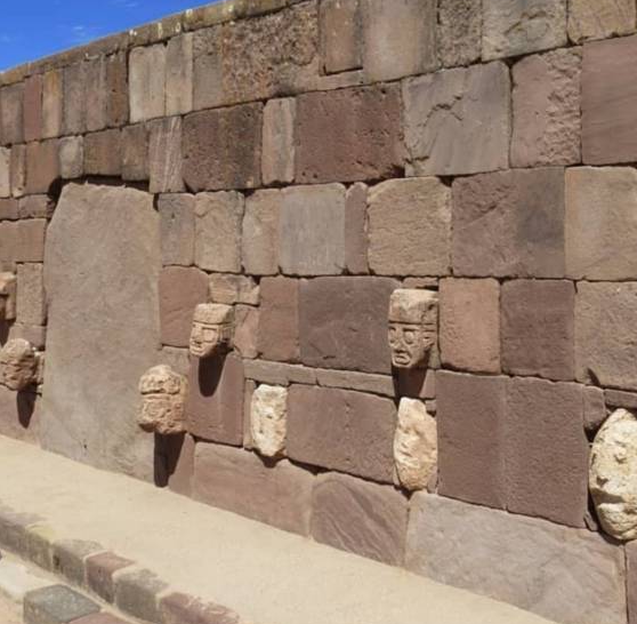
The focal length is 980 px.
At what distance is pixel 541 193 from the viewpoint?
4.51m

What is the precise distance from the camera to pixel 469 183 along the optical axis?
4826mm

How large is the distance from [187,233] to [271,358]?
1.20m

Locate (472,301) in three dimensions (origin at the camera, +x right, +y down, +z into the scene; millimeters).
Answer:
(760, -54, 4837)

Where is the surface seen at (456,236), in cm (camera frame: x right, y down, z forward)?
(69, -38, 491)

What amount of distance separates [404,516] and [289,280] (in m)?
1.59

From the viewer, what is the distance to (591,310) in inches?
171

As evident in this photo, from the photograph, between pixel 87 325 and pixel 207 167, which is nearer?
pixel 207 167

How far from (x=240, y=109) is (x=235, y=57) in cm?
33

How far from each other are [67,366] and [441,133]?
4.44 meters

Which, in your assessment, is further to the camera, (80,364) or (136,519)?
(80,364)

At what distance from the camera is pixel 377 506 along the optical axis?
538cm

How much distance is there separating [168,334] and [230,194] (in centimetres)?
119

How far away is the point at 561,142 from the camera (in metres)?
4.42

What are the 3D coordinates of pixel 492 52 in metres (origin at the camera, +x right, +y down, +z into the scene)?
(0.85, -1.26, 4.69)

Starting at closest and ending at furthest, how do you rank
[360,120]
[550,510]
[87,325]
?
[550,510]
[360,120]
[87,325]

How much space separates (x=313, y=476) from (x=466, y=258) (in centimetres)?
173

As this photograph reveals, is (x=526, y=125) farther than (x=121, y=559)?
No

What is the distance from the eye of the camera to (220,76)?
250 inches

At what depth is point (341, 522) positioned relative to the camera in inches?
220

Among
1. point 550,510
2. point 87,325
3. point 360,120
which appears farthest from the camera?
point 87,325

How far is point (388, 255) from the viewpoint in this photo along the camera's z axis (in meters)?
5.27

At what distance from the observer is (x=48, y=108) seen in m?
8.23
